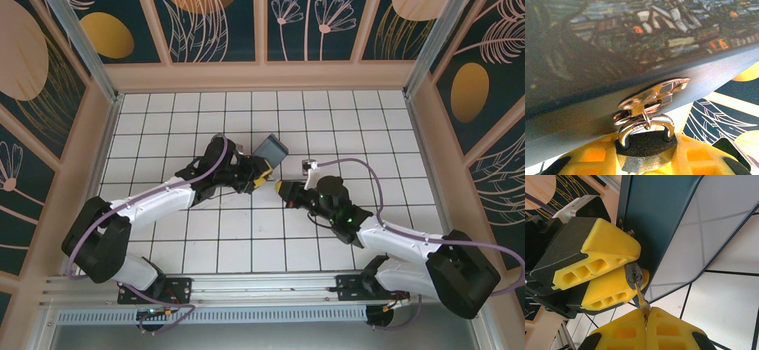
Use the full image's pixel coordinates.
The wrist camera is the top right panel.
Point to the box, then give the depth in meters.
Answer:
(634, 43), 0.049 meters

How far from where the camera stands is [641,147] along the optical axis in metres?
0.075

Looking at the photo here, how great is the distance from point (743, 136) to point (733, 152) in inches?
20.38

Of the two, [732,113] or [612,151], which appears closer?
[612,151]

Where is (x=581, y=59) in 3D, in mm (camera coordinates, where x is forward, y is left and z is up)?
(44, 18, 9)

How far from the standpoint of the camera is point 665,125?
0.074m

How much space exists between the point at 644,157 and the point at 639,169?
1.2cm

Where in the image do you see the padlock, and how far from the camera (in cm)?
(646,148), 7.5 cm

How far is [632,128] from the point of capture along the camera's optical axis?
0.230 feet

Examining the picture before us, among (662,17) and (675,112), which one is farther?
(675,112)

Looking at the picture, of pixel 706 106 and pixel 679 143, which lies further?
pixel 706 106

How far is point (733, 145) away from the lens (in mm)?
157

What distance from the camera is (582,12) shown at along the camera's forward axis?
49 mm

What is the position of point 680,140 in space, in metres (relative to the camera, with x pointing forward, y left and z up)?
(0.080, -0.022, -0.029)

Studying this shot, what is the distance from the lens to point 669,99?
71mm

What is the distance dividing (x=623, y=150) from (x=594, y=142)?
0.054ft

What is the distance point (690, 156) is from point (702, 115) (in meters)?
0.611

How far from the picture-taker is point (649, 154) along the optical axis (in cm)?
7.2

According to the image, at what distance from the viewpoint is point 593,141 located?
78mm
